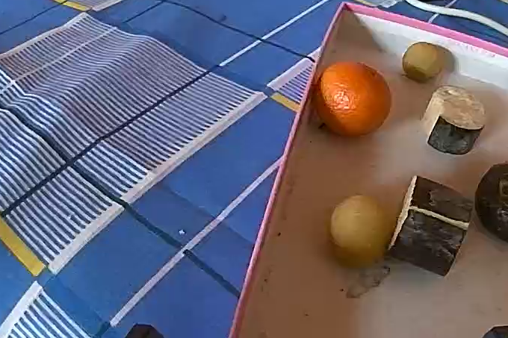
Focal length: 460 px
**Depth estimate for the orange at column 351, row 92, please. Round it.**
Looking through the camera, the orange at column 351, row 92 is about 22 centimetres away.

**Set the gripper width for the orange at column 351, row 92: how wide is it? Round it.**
The breadth of the orange at column 351, row 92 is about 4 centimetres.

